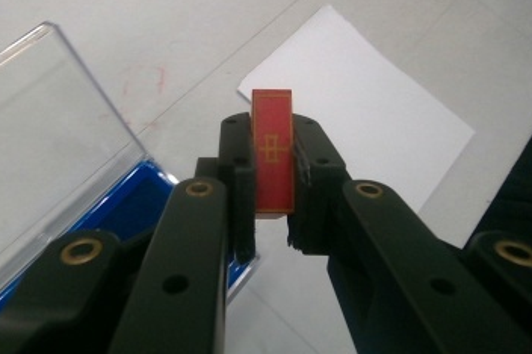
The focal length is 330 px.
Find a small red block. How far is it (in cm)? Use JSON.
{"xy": [271, 152], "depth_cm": 10.1}
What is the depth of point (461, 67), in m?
0.254
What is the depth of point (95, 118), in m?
0.205
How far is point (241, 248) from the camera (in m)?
0.091
